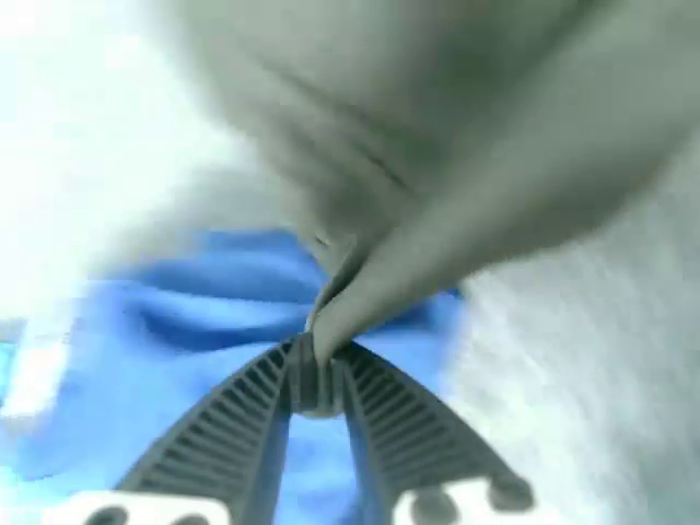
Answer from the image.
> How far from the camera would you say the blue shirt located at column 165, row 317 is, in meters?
about 0.217 meters
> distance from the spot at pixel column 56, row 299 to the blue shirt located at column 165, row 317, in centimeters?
about 8.4 centimeters
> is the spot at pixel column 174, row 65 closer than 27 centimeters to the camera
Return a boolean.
true
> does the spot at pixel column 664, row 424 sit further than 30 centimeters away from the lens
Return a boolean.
false
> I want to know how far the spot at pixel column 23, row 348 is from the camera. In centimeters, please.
about 26.1 centimeters
